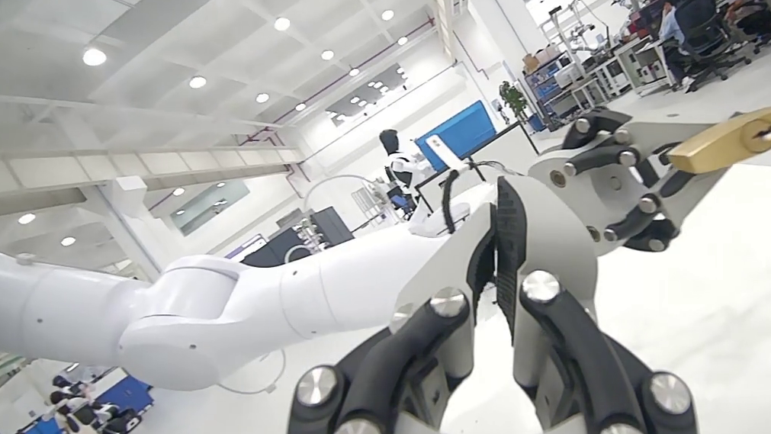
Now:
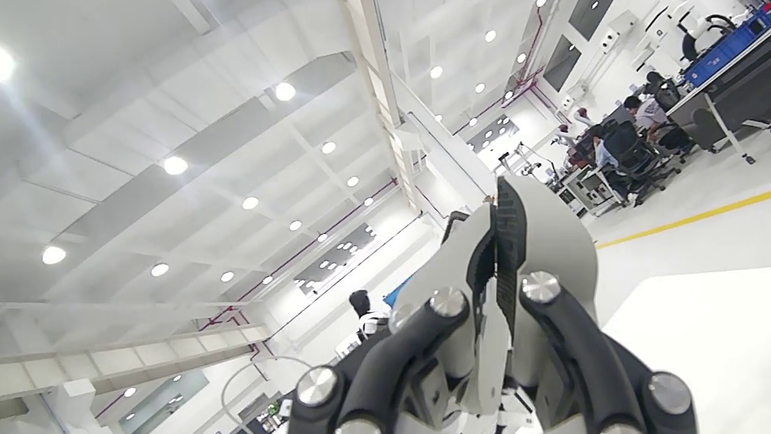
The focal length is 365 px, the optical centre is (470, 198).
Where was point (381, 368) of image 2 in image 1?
on the gripper
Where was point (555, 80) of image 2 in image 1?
out of view
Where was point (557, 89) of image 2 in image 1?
out of view
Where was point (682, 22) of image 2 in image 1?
out of view
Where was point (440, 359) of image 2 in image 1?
on the gripper
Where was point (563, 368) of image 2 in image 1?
on the gripper
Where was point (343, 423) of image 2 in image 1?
on the gripper
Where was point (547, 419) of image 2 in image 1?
on the gripper
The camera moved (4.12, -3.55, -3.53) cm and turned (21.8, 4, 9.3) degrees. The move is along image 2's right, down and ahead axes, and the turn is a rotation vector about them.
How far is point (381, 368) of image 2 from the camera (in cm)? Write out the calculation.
Same point in image 1: it moves with the camera, so can't triangulate
Depth by eye ≈ 7.1 cm
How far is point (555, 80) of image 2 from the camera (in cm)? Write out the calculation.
Same point in image 1: out of view, so can't triangulate
Depth by eye ≈ 628.6 cm
